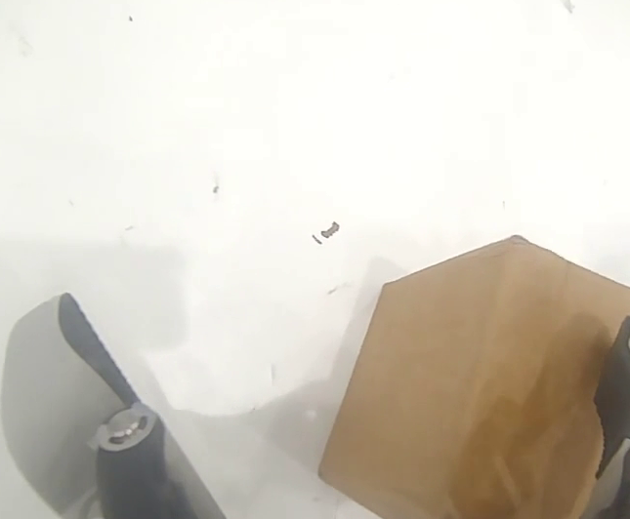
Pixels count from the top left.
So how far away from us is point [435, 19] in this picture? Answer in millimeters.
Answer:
224
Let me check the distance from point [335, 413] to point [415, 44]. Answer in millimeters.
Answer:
167
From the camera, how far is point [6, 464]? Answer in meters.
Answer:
0.140
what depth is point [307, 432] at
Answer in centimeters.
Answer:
16.7
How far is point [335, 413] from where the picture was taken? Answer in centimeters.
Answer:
17.2
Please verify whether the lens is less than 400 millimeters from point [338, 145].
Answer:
yes
